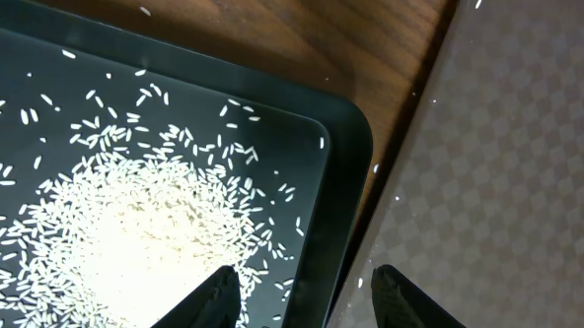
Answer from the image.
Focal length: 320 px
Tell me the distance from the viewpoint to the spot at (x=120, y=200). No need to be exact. 18 cm
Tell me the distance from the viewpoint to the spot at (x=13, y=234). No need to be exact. 17 cm
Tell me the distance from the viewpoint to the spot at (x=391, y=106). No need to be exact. 20 cm
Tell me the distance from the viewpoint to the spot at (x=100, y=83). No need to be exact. 17 cm
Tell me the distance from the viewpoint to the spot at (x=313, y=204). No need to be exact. 20 cm
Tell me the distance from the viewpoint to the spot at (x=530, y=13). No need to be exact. 21 cm
